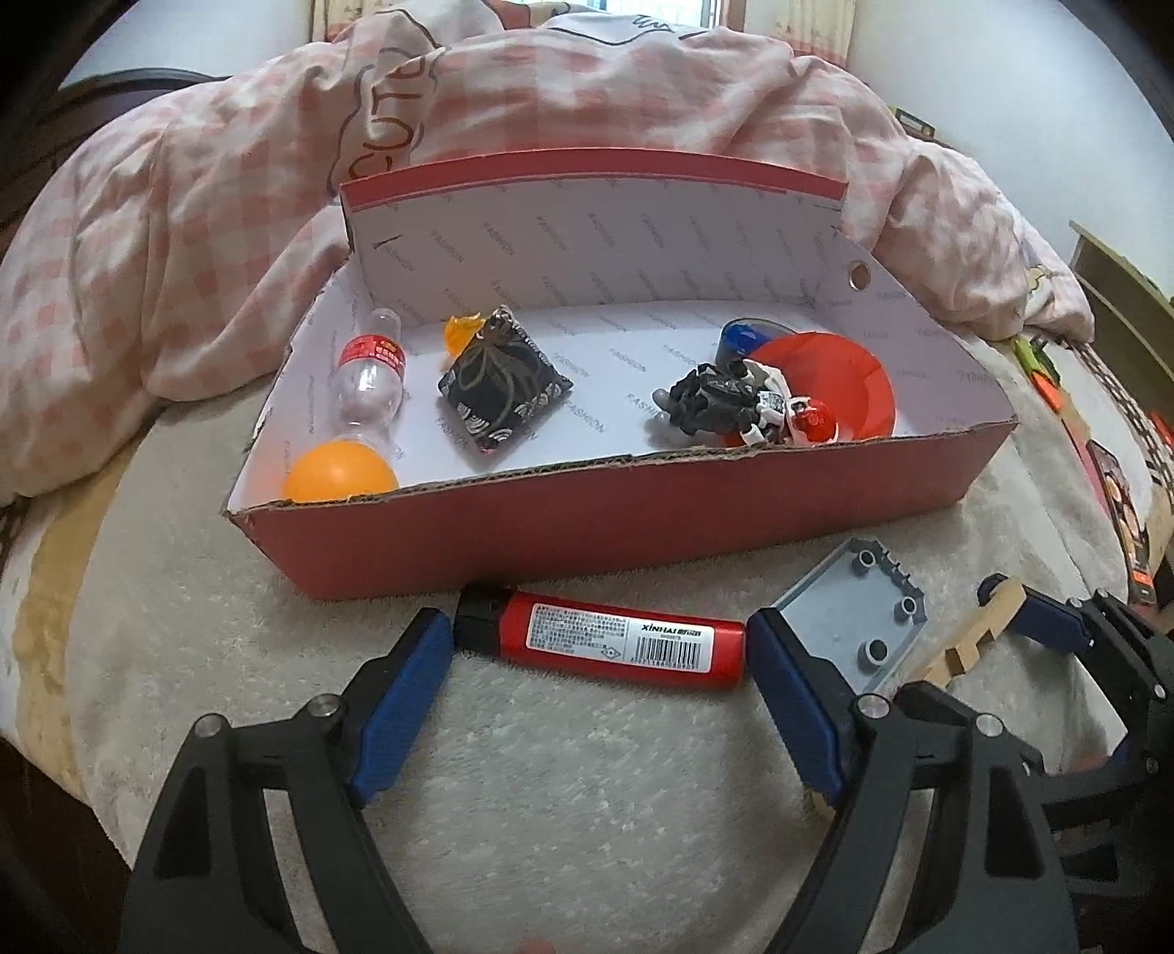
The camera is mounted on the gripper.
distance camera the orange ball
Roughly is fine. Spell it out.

Four inches

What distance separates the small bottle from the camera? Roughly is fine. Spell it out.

Six inches

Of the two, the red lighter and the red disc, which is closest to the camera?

The red lighter

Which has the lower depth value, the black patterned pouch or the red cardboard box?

The red cardboard box

